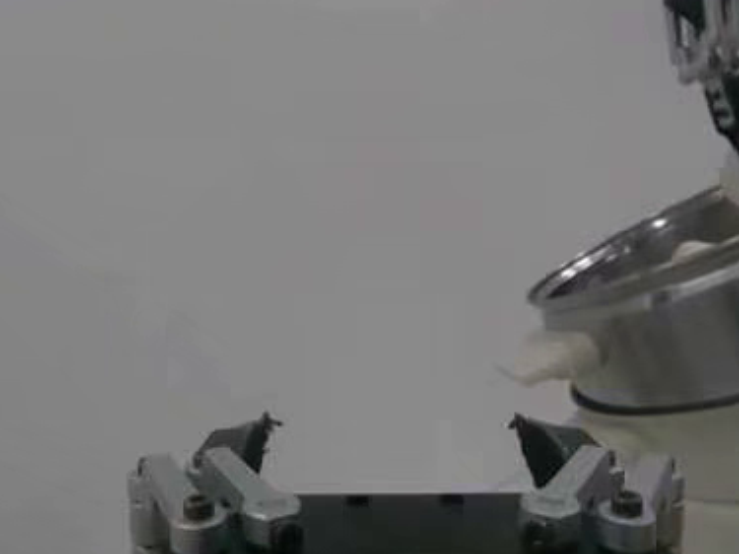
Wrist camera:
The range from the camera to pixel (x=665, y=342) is 29.8 centimeters.
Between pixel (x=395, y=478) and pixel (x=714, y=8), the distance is 52.2 centimeters.
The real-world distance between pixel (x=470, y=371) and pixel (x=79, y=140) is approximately 45.8 centimeters.
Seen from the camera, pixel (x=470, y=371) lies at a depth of 70.5 centimeters.
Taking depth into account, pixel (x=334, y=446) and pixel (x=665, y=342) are 43.2 centimeters apart.
